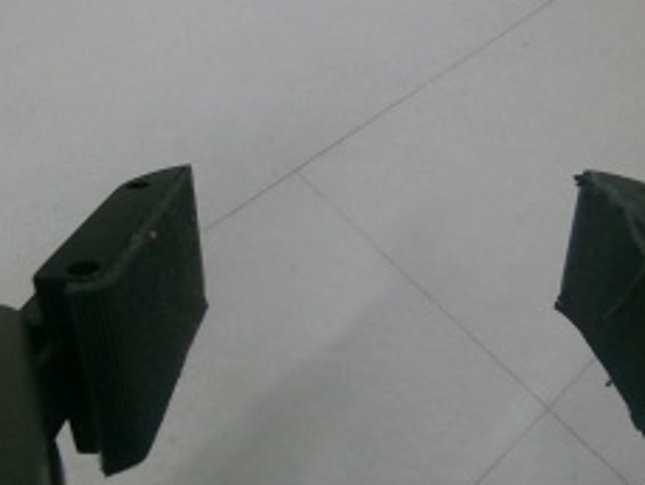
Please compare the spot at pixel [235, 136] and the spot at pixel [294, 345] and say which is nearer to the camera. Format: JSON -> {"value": "spot at pixel [294, 345]"}
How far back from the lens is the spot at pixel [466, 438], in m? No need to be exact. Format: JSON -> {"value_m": 0.14}
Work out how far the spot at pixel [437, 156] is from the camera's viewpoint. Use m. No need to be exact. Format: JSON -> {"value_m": 0.18}
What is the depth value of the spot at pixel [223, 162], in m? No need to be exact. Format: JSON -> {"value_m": 0.18}
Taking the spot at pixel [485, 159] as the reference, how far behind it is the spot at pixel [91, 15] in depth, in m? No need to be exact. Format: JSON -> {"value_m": 0.03}
